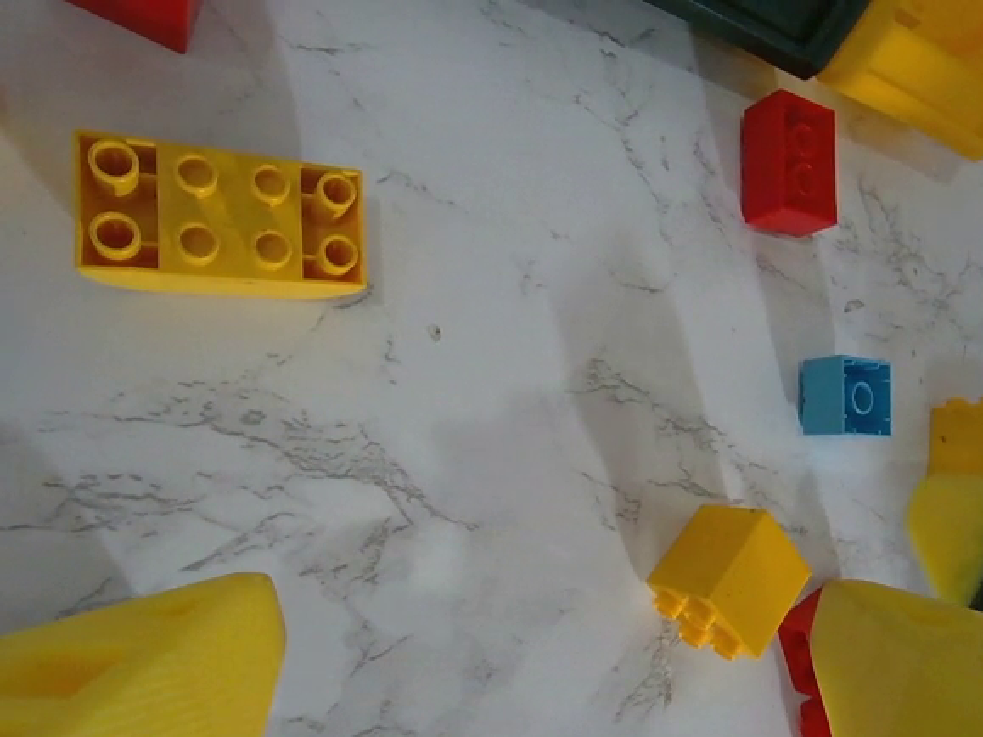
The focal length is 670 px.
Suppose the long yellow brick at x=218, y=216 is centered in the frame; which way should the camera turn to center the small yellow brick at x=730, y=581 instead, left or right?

Right.

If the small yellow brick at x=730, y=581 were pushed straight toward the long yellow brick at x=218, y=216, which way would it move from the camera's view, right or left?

Left.

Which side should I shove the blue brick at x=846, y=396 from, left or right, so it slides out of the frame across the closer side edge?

Left.

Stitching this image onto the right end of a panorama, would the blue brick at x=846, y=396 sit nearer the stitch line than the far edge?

No.

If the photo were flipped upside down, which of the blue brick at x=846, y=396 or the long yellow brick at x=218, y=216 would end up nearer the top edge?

The blue brick.

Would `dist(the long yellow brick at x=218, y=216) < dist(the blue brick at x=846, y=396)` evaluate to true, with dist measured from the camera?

Yes.

